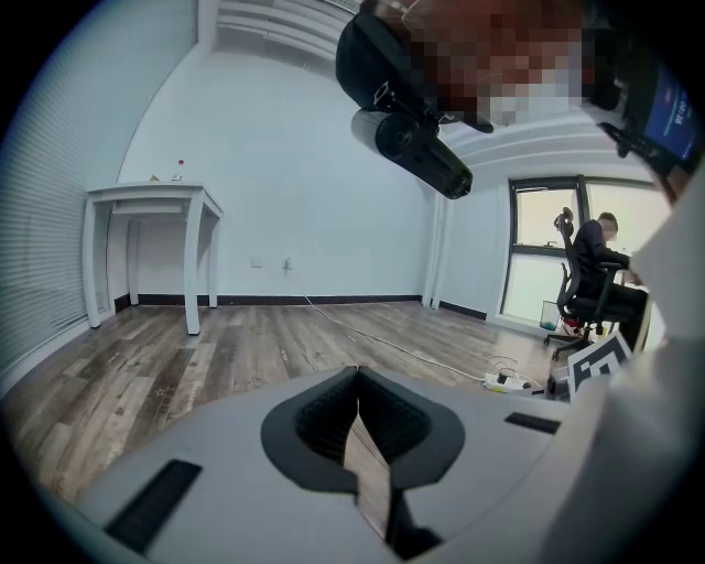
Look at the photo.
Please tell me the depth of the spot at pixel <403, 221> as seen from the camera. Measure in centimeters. 200.3 centimeters or so.
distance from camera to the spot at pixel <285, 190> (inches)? About 49.6 inches.
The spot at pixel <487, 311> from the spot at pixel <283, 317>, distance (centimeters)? Close to 206.8 centimeters.
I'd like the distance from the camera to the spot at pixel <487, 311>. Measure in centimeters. That's 157.2 centimeters.
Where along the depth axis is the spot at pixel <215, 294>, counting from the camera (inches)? That's 42.8 inches.
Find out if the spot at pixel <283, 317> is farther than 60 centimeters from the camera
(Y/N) Y
